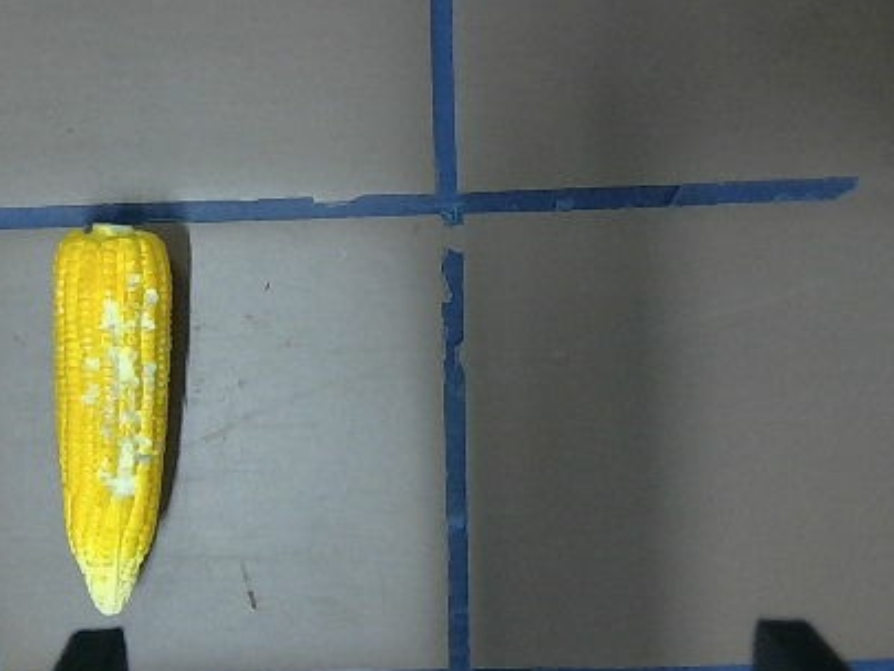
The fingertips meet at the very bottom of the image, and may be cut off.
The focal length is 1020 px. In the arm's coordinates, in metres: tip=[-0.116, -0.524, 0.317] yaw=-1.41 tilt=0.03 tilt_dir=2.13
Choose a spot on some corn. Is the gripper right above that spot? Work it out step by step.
Corn: at (113, 268)
Going straight down, the gripper lands at: (402, 317)
Gap right in the image ≈ -0.125 m
Gap up in the image ≈ 0.029 m
Image right, in the arm's axes = (cos(yaw), sin(yaw)) = (cos(-1.41), sin(-1.41)) = (0.160, -0.987)
Image up, in the arm's axes = (-sin(yaw), cos(yaw)) = (0.987, 0.160)
Move = gap right × image right + gap up × image up = -0.125 × (0.160, -0.987) + 0.029 × (0.987, 0.160) = (0.009, 0.128) m
New position = tip + move = (-0.116, -0.524) + (0.009, 0.128) = (-0.107, -0.396) m
Length of the move = √(0.009² + 0.128²) = 0.128 m
Lined up (within 0.02 m)? 0.128 ≥ 0.02, so no
